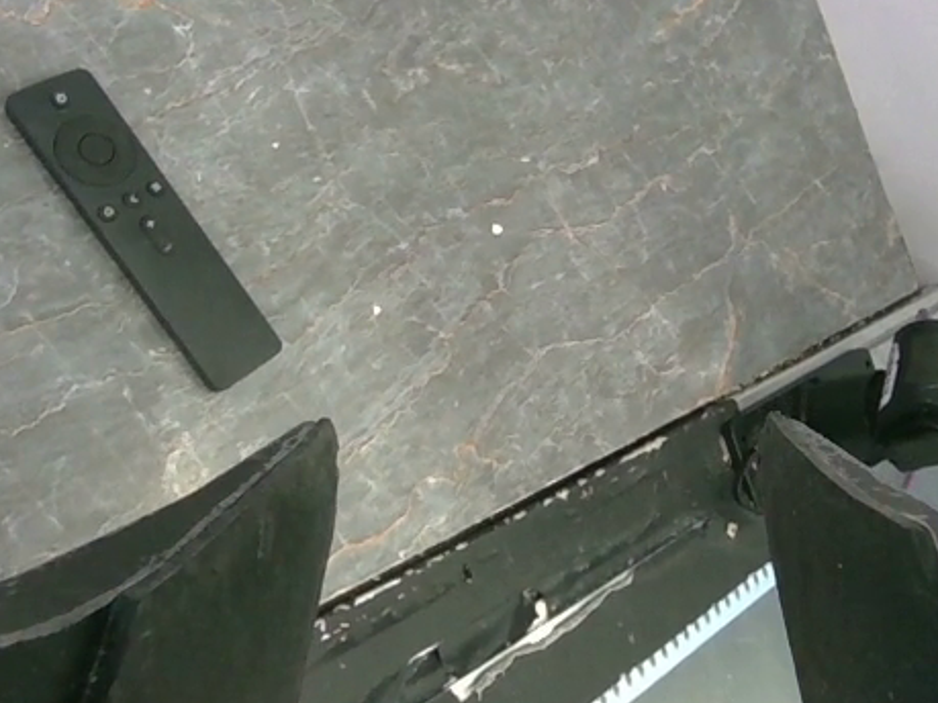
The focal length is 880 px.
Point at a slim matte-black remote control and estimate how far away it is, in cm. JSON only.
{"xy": [62, 115], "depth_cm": 37.2}
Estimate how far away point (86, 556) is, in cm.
8.9
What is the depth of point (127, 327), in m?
0.380
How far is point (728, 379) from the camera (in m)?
0.626
